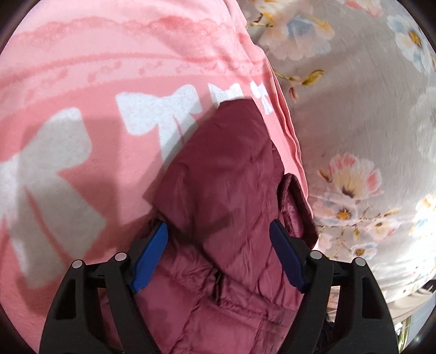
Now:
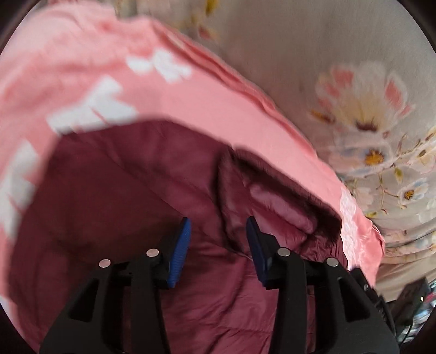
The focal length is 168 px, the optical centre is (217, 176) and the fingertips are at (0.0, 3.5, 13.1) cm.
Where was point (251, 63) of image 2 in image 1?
[305, 126]
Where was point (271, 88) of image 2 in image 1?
[306, 146]
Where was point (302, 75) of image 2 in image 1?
[328, 149]
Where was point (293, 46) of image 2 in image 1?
[334, 132]
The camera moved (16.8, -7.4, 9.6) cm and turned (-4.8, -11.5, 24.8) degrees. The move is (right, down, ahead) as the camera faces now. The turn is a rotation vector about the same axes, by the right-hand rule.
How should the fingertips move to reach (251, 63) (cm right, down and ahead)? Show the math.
Same point in image 1: (305, 126)
Lens distortion: too large to triangulate
Depth by eye ≈ 24.5 cm
Right of the camera ≈ 6.1 cm
Down from the camera ≈ -20.2 cm
From the fingertips = (right, down, depth) − fingertips = (6.1, -20.2, 24.5) − (0.0, 3.5, 13.1) = (6.1, -23.7, 11.4) cm
Is that point where the fingertips would close? no
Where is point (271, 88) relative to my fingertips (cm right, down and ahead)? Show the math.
Same point in image 1: (306, 146)
Lens distortion: too large to triangulate
Depth by eye ≈ 27.5 cm
Right of the camera ≈ 10.3 cm
Down from the camera ≈ -16.7 cm
From the fingertips = (right, down, depth) − fingertips = (10.3, -16.7, 27.5) − (0.0, 3.5, 13.1) = (10.3, -20.2, 14.4) cm
Is that point where the fingertips would close? no
